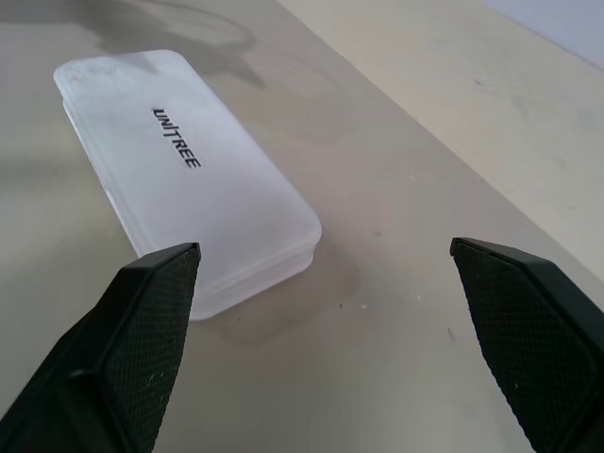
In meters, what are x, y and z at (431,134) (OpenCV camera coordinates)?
(0.117, -0.081, 0.324)

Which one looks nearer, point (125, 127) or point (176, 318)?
point (176, 318)

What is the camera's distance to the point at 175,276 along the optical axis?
0.084 meters

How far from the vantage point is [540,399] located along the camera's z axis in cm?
6.6

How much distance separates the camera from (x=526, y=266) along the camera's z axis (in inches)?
2.86

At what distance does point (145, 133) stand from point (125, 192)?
4.3 centimetres

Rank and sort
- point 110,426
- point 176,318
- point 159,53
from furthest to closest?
point 159,53, point 176,318, point 110,426

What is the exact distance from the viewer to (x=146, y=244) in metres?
0.156

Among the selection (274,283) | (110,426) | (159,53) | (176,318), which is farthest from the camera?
(159,53)

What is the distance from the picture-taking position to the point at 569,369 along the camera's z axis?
0.197 feet

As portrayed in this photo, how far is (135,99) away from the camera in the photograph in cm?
21.6

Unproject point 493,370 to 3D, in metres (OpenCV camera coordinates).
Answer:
(0.043, 0.032, 0.082)

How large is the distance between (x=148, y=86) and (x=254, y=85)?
0.096 metres

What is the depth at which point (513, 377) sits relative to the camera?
74 mm

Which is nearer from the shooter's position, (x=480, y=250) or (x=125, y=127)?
(x=480, y=250)

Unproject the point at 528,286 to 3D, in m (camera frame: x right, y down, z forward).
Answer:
(0.044, 0.011, 0.070)

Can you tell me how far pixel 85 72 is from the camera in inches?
8.72

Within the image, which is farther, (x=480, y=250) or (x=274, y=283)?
(x=274, y=283)

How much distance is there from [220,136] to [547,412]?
7.39 inches

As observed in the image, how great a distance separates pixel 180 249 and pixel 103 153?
125mm

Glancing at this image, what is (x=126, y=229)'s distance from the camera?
16.6 cm
